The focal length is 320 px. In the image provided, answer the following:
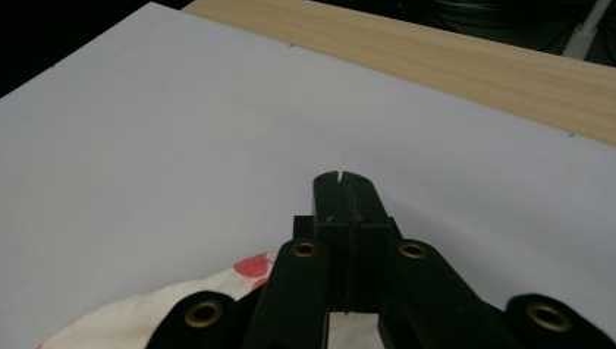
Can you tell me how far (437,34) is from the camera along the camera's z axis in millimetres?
277

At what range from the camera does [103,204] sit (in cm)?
19.7

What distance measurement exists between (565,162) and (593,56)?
51.63 inches

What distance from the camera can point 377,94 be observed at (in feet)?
0.700

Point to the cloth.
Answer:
(144,316)

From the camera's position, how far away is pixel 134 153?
21.9cm

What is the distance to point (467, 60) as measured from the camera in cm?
25.2

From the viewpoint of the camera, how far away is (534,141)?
0.568ft

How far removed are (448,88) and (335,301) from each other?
210mm

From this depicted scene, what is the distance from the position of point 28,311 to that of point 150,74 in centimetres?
19.2

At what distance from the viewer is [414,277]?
0.204 feet

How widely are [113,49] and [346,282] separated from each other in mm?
338

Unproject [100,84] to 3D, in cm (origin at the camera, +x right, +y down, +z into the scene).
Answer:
(-18.1, -7.9, 27.7)

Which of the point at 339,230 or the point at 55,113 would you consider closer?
the point at 339,230

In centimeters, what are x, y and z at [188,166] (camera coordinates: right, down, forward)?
(-7.7, -0.5, 20.4)

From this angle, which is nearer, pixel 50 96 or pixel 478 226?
pixel 478 226

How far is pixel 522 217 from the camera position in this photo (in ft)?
0.492

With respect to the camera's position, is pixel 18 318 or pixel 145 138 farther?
pixel 145 138
